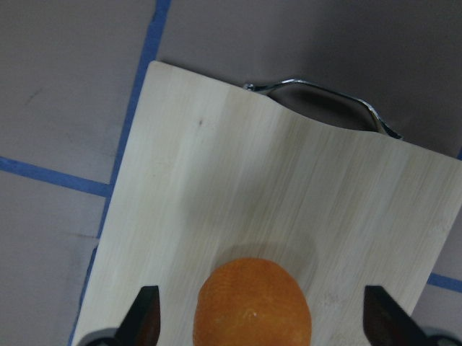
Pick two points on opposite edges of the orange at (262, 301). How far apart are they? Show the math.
Real size: about 6.6 cm
Endpoints: (198, 301), (306, 301)
Size in the image = 306 - 198 = 108 px
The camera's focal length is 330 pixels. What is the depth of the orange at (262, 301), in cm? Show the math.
Distance = focal length * real size / size in the image = 330 * 6.6 / 108 = 20.2 cm
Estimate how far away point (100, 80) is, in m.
0.228
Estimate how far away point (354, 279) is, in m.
0.249
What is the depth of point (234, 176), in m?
0.231
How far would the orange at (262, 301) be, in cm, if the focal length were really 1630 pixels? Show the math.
Distance = focal length * real size / size in the image = 1630 * 6.6 / 108 = 99.6 cm
